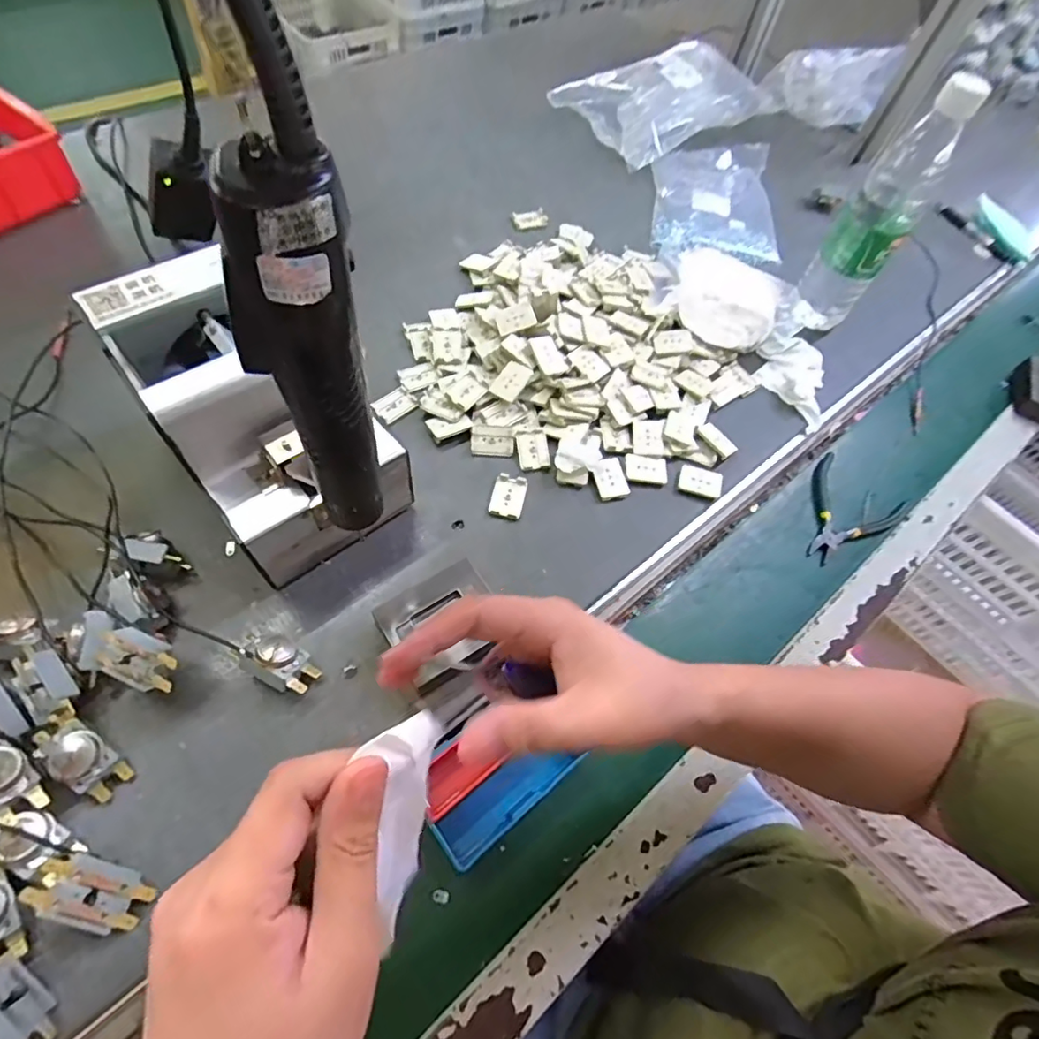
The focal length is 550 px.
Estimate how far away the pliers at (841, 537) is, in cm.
54.4
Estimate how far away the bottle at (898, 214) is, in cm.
53.6
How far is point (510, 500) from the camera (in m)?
0.473
